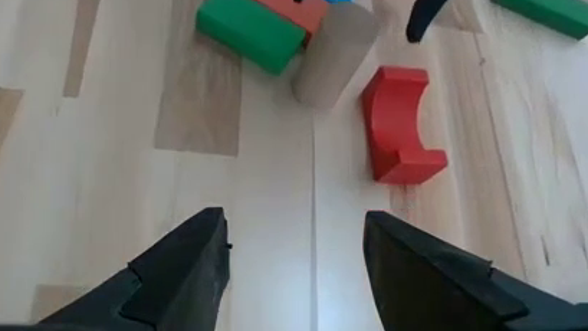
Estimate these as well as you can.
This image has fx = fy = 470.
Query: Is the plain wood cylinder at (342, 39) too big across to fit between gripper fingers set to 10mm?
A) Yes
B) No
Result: A
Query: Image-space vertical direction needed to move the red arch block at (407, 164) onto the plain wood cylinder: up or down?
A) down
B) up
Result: B
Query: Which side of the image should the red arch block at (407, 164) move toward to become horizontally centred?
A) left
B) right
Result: A
